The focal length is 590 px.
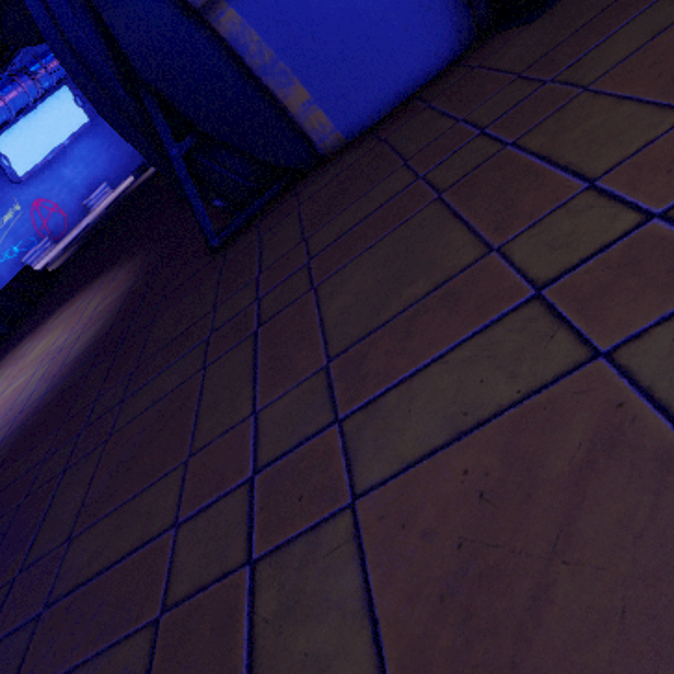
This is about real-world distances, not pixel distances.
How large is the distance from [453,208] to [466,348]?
1151 millimetres

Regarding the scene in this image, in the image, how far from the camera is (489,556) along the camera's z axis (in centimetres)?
160

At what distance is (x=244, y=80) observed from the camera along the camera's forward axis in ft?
16.5

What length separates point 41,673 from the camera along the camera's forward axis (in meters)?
2.42

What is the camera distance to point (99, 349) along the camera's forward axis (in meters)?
6.06

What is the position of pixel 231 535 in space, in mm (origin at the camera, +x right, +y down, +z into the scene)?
(-422, 758, 2308)

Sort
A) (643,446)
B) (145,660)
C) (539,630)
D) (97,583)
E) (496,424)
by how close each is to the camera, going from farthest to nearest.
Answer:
(97,583) > (145,660) > (496,424) > (643,446) > (539,630)

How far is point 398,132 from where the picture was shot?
4806 mm

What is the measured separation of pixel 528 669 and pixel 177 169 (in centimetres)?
512

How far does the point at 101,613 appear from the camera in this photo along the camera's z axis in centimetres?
247

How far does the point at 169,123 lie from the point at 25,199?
35622mm

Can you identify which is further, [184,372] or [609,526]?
[184,372]

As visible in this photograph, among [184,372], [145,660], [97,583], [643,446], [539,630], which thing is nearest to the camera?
[539,630]

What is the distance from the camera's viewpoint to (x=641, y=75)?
2942 mm

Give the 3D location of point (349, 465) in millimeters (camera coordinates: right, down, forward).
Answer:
(30, 449, 2182)

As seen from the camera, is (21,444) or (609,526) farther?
(21,444)

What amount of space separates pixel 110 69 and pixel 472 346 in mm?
4710

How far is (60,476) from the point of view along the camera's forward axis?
399 centimetres

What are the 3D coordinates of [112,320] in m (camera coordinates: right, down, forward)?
(-2.69, -0.21, 6.76)

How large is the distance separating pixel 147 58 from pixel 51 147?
3665 centimetres

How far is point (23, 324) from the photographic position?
13298mm

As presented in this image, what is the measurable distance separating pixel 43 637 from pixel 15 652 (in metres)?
0.20

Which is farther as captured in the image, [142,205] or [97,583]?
[142,205]
